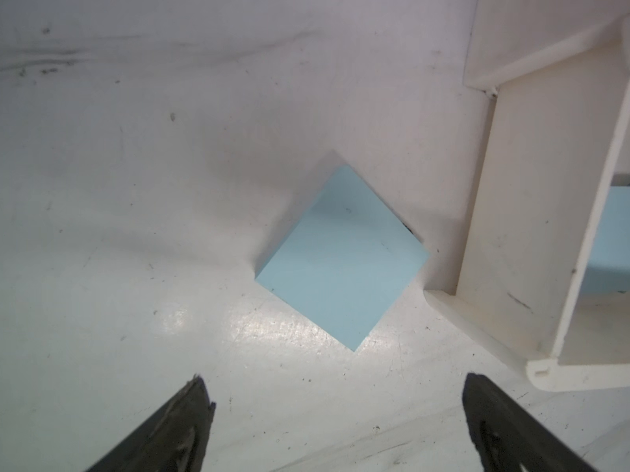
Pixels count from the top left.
In this image, how far are the gripper's fingertips from the blue sticky note at 345,262?
Answer:
6.9 centimetres
